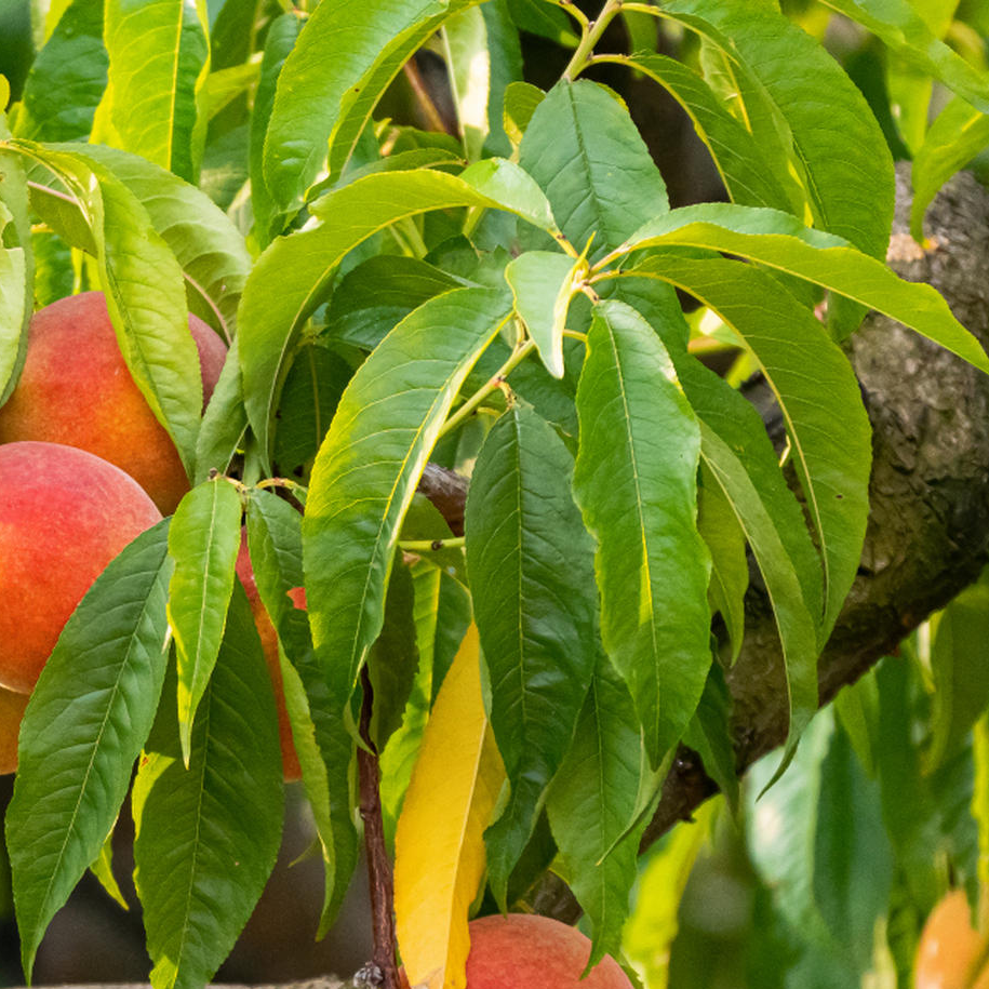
Operator: What depth does the camera see the narrow lance-shaped leaf @ (526, 615) at? Reply in plain English.
Robot: Looks like 66.0 cm.
Operator: Please estimate how far the narrow lance-shaped leaf @ (526, 615) lies from the surface at (565, 592). Reply in plain English.
Robot: About 1.1 cm apart.
Operator: Distance from camera to the surface at (312, 141): does it exceed 200 cm? (yes/no)
Robot: No
Operator: What's the straight distance from the surface at (459, 853) over to the surface at (312, 141)? Reply in plain English.
Robot: I'd say 19.5 cm.
